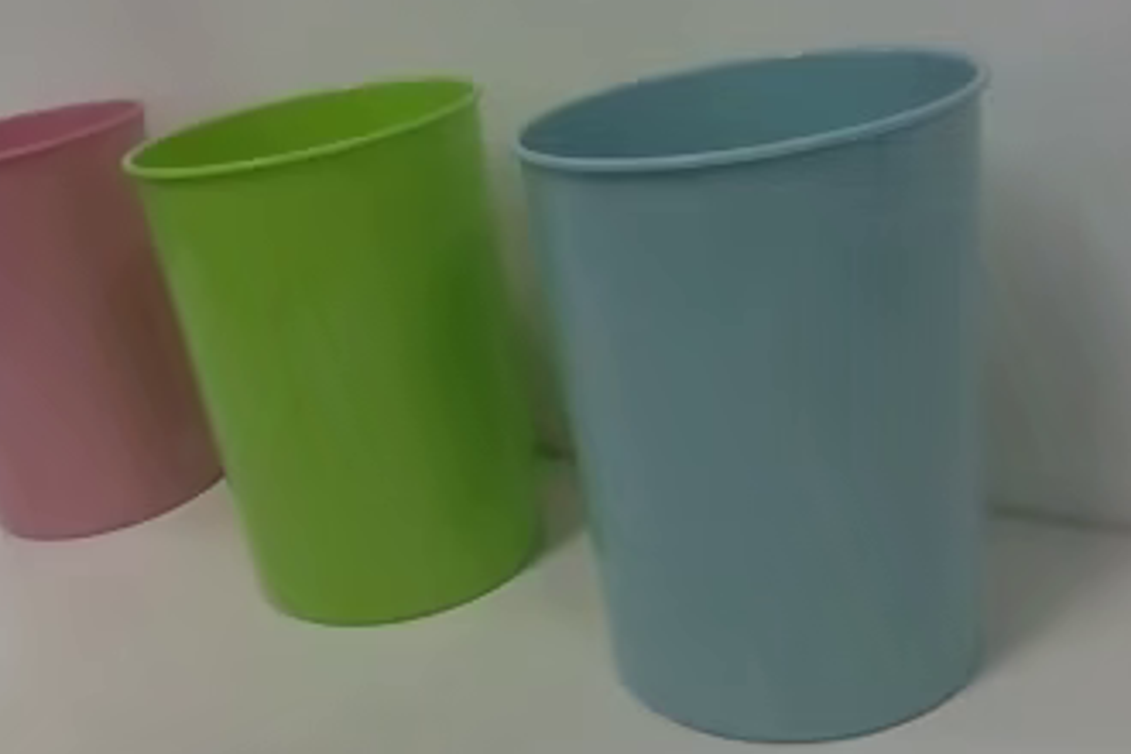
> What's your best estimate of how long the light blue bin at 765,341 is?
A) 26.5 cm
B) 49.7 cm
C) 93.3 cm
A
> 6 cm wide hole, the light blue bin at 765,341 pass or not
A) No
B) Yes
A
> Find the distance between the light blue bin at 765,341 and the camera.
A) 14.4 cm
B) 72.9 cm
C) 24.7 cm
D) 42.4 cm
D
